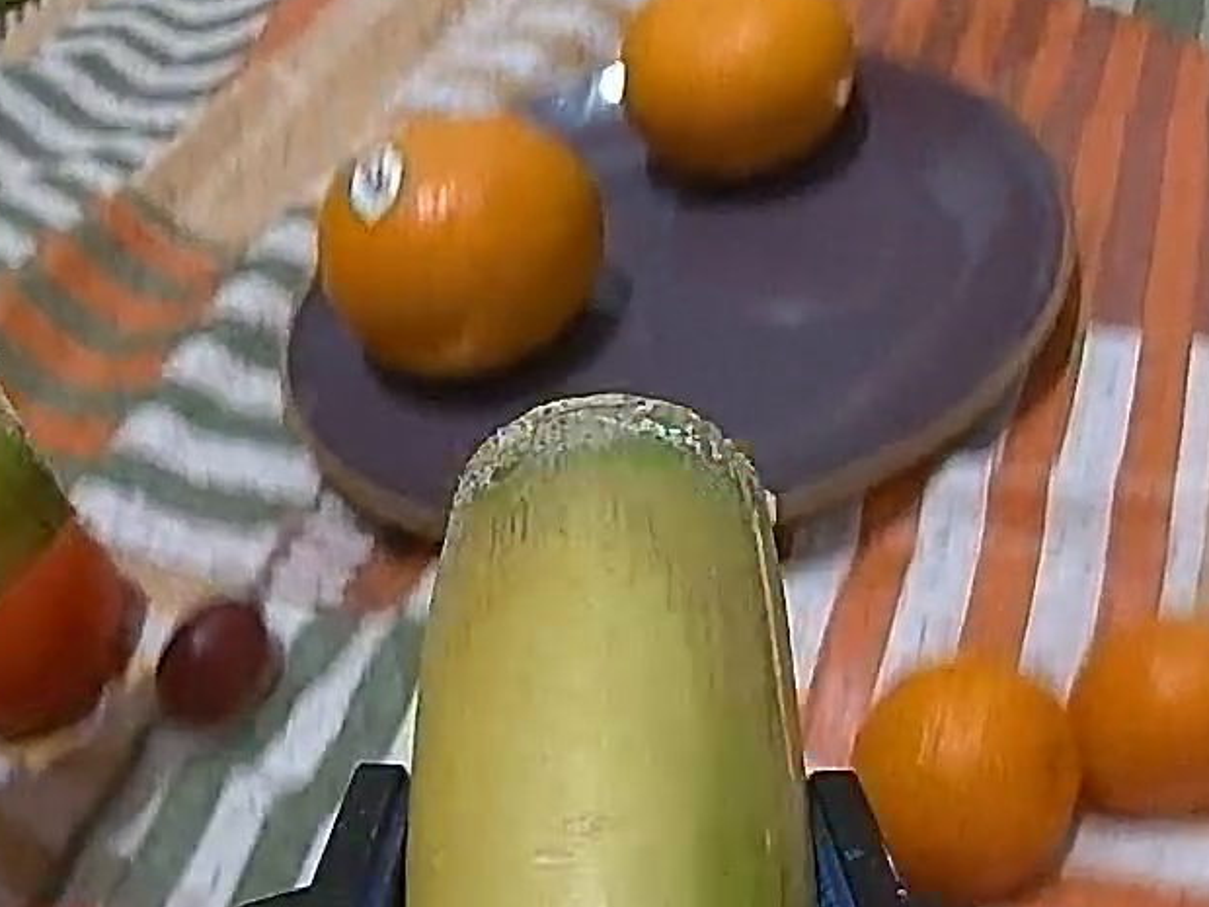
With respect to the dark plate at (851, 309), is the small orange at (461, 238) on the right or the left as seen in the photo? Return JSON.
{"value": "left"}

Is the small orange at (461, 238) under 5 inches wide? Return JSON.
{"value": true}

